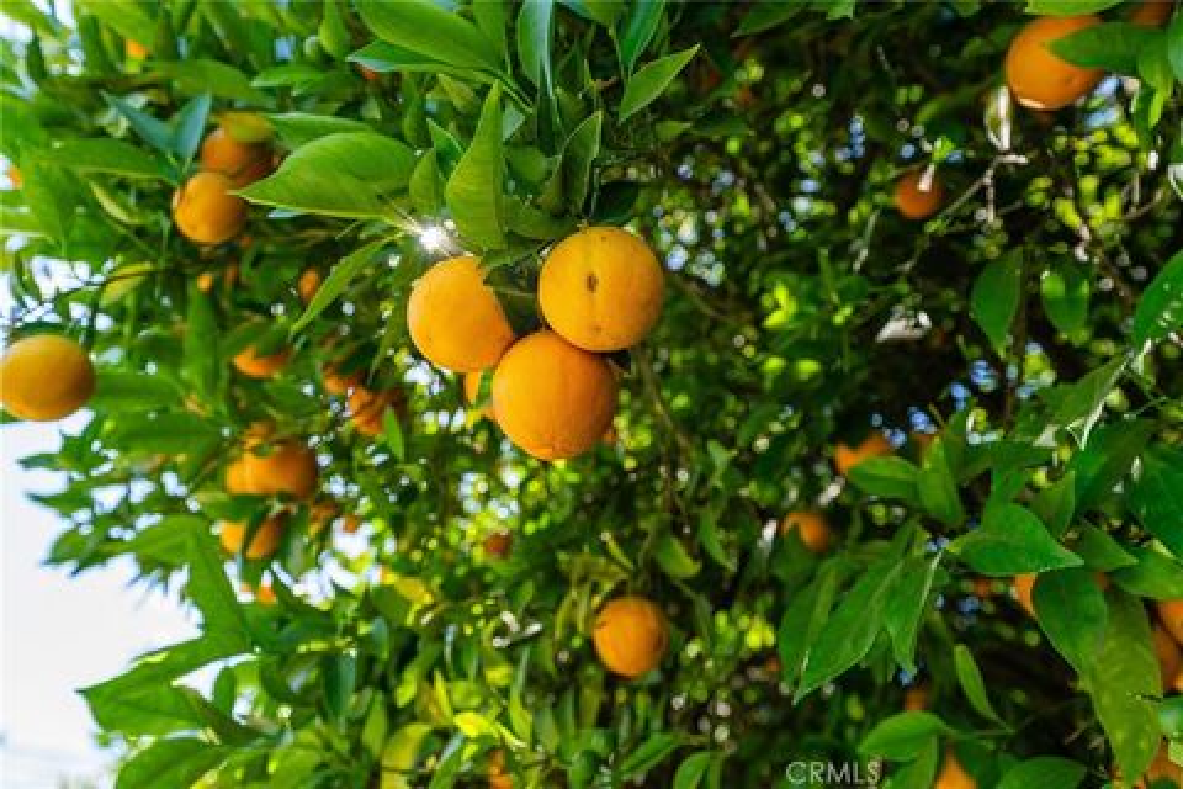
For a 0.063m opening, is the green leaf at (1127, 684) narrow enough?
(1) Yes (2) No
1
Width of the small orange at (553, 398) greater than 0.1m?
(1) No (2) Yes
1
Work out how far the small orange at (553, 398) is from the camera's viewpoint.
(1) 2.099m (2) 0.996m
2
